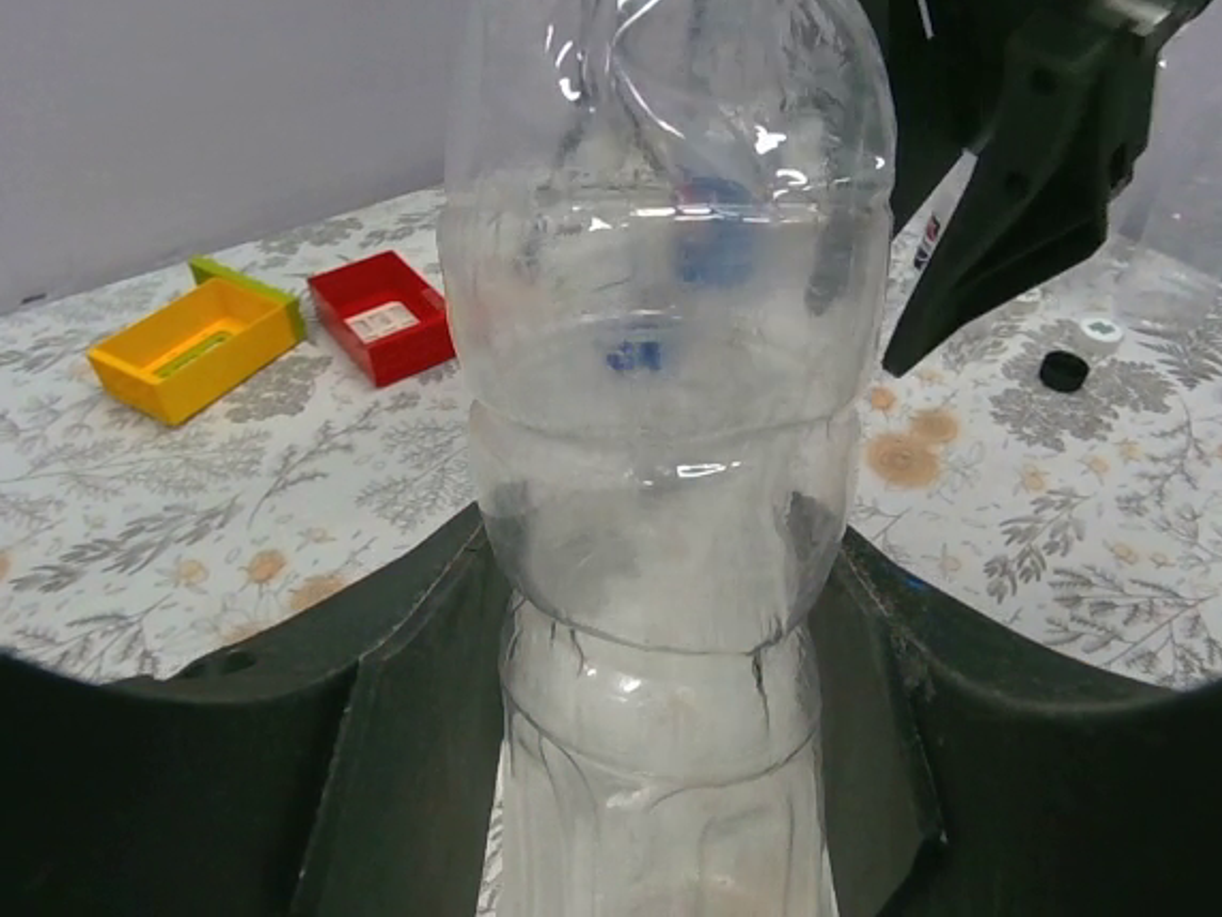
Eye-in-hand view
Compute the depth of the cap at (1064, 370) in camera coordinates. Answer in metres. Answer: about 0.559 m
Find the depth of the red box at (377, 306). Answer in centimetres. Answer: about 59.4 cm
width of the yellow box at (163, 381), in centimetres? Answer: about 11.0 cm
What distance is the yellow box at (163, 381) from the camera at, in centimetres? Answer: about 48.1 cm
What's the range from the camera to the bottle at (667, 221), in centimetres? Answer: about 8.8 cm
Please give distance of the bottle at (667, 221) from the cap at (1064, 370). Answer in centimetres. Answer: about 54.1 cm
